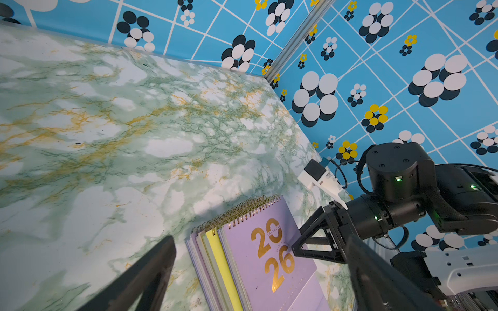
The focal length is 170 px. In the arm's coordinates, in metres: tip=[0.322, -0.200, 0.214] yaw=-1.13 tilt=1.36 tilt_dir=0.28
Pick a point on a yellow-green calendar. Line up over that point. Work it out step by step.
Yellow-green calendar: at (220, 259)
Spot straight below the gripper: (155, 301)
Error right in the picture: about 0.054 m
Error up in the picture: about 0.040 m
Picture right, in the arm's axes = (cos(yaw), sin(yaw)) = (cos(-1.13), sin(-1.13)) = (0.427, -0.904)
Picture up, in the arm's axes = (-sin(yaw), cos(yaw)) = (0.904, 0.427)
Move = error right * picture right + error up * picture up = 0.054 * (0.427, -0.904) + 0.040 * (0.904, 0.427) = (0.059, -0.032) m
New position = tip + move = (0.322, -0.200) + (0.059, -0.032) = (0.381, -0.232) m
Length of the move = sqrt(0.059^2 + (-0.032)^2) = 0.067 m
Lined up before the move (within 0.02 m)? 0.067 >= 0.02, so no
